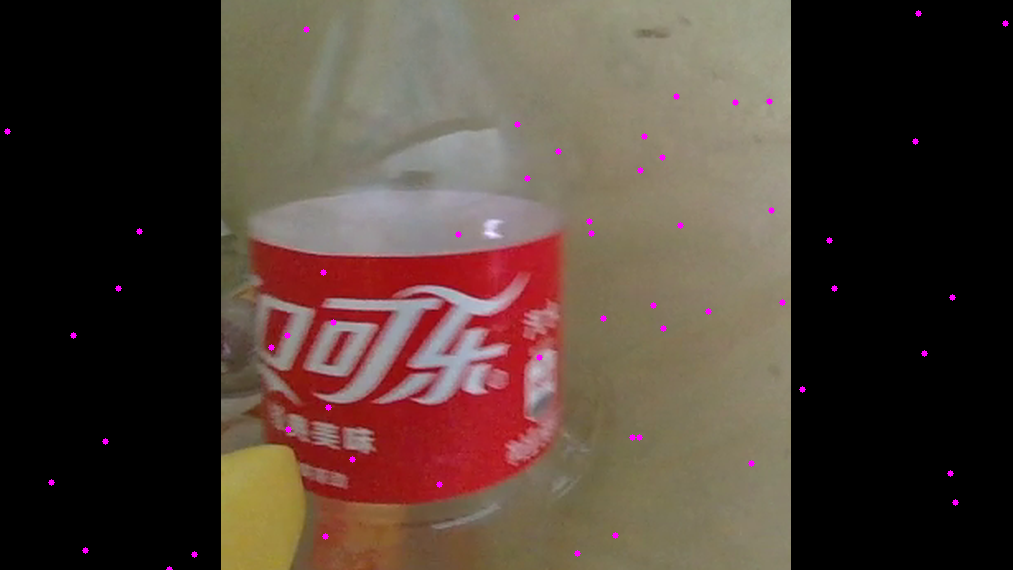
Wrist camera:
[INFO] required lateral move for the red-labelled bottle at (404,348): left
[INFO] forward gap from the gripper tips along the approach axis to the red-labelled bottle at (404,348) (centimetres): 2.3
